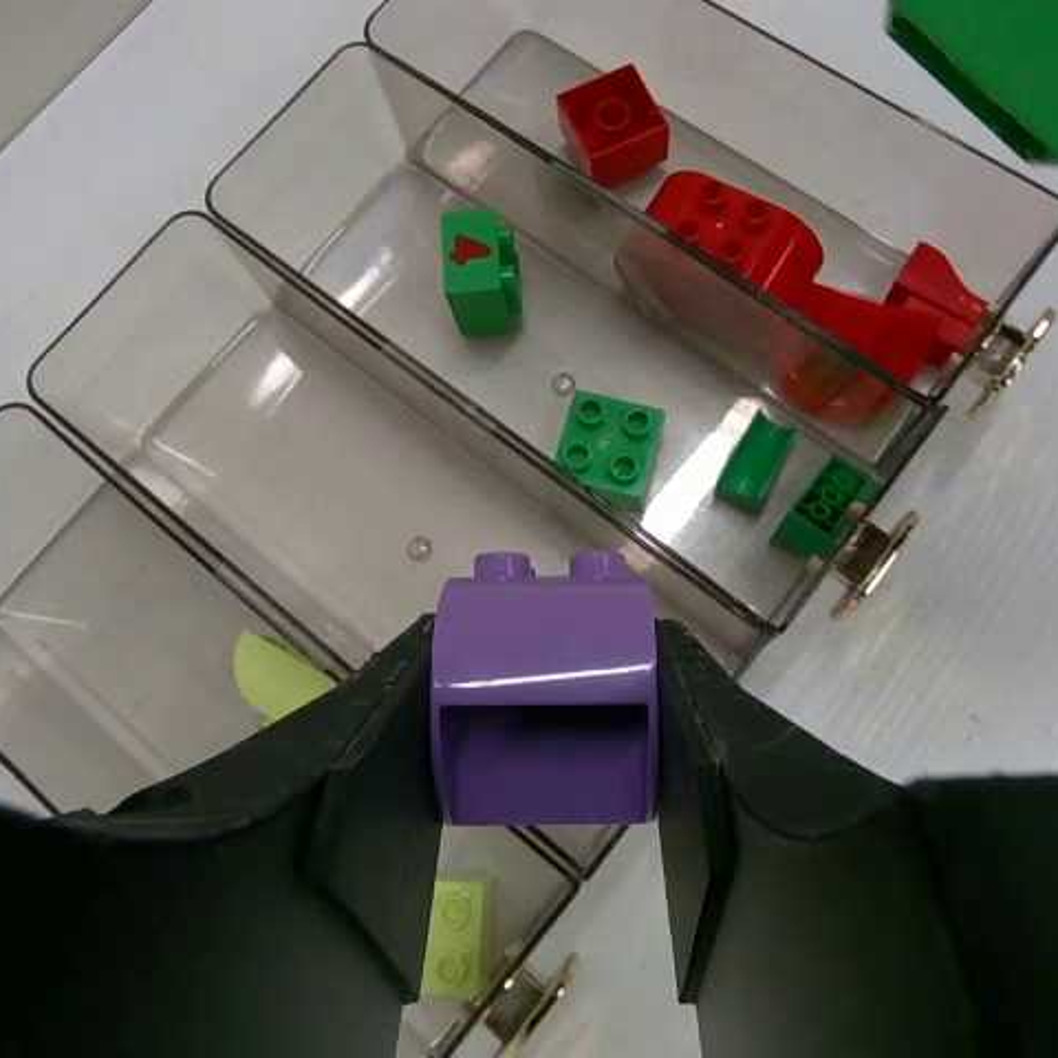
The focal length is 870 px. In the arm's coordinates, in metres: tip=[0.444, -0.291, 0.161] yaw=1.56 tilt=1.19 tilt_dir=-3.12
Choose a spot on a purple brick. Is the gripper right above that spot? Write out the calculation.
Purple brick: at (543, 704)
Spot straight below the gripper: (547, 635)
Gap right in the picture ≈ 0.003 m
Gap up in the picture ≈ -0.015 m
Picture right, in the arm's axes = (cos(yaw), sin(yaw)) = (cos(1.56), sin(1.56)) = (0.011, 1.000)
Picture up, in the arm's axes = (-sin(yaw), cos(yaw)) = (-1.000, 0.011)
Move = gap right × picture right + gap up × picture up = 0.003 × (0.011, 1.000) + (-0.015) × (-1.000, 0.011) = (0.015, 0.003) m
Goal = tip + move = (0.444, -0.291) + (0.015, 0.003) = (0.459, -0.288) m
Length of the move = √(0.015² + 0.003²) = 0.015 m
Lined up (within 0.02 m)? 0.015 < 0.02, so yes
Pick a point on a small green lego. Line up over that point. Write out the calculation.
Small green lego: at (611, 435)
Spot straight below the gripper: (547, 635)
Gap right in the picture ≈ 0.006 m
Gap up in the picture ≈ 0.089 m
Picture right, in the arm's axes = (cos(yaw), sin(yaw)) = (cos(1.56), sin(1.56)) = (0.011, 1.000)
Picture up, in the arm's axes = (-sin(yaw), cos(yaw)) = (-1.000, 0.011)
Move = gap right × picture right + gap up × picture up = 0.006 × (0.011, 1.000) + 0.089 × (-1.000, 0.011) = (-0.089, 0.007) m
Goal = tip + move = (0.444, -0.291) + (-0.089, 0.007) = (0.355, -0.284) m
Length of the move = √((-0.089)² + 0.007²) = 0.089 m
Lined up to begin with (within 0.02 m)? 0.089 ≥ 0.02, so no
